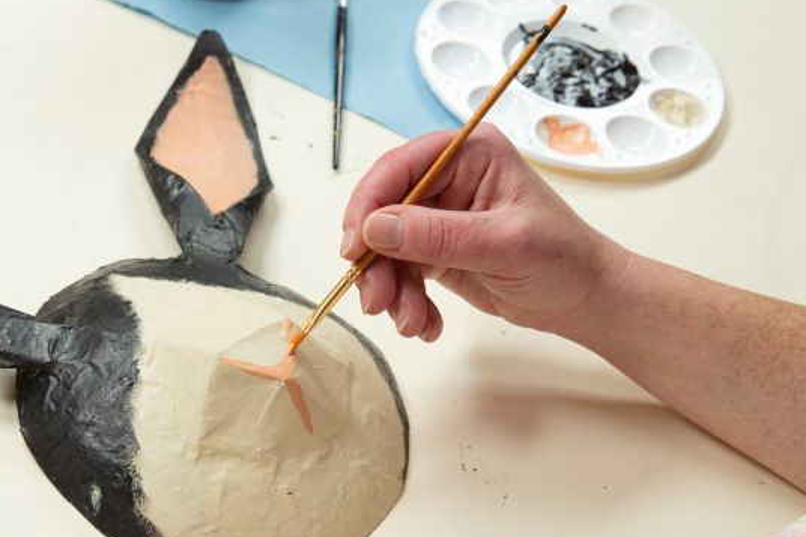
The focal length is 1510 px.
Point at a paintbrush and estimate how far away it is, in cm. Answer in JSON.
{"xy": [427, 176], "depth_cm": 65.3}
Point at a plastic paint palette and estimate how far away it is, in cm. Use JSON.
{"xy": [594, 21], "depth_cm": 90.6}
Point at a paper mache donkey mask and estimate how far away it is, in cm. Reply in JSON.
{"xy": [143, 363], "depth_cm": 65.4}
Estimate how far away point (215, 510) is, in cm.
63.3
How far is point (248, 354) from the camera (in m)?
0.64
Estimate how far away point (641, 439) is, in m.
0.71
